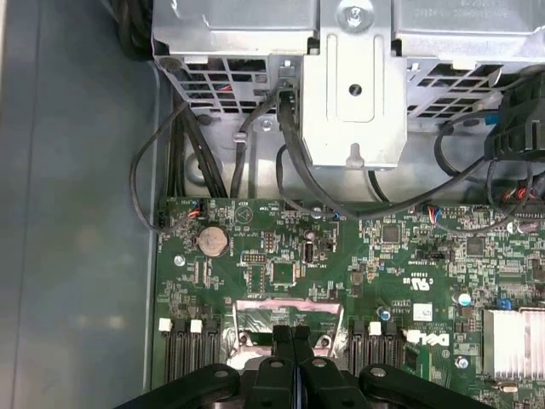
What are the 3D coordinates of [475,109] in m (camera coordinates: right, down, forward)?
(0.132, -0.064, 0.216)

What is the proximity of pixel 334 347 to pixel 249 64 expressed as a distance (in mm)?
182

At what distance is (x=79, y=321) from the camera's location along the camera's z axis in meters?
0.150

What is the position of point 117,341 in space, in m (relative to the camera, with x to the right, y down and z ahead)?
(-0.085, 0.074, 0.186)

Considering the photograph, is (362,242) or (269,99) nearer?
(269,99)

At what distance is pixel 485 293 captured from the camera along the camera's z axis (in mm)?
230

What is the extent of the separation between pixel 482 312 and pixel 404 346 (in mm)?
62

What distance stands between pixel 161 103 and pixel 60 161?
4.64 inches

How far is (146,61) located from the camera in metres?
0.216

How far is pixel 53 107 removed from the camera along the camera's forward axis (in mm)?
128

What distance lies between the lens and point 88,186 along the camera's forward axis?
15.5 centimetres

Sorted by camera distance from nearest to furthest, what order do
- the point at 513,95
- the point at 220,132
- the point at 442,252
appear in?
the point at 513,95 → the point at 442,252 → the point at 220,132

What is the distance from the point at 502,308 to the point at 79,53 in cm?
28.5

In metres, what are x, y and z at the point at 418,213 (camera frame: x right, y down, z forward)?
(0.103, 0.004, 0.234)

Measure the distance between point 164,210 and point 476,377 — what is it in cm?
24.2

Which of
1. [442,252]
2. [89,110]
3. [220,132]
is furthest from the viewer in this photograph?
[220,132]

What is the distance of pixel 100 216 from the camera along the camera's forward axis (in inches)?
6.53

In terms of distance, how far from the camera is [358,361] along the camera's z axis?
0.225 m

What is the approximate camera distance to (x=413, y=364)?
8.18 inches

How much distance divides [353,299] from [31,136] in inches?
7.93

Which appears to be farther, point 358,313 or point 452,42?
point 358,313

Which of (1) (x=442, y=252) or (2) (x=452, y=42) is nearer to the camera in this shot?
(2) (x=452, y=42)

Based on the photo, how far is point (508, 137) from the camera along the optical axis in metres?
0.172
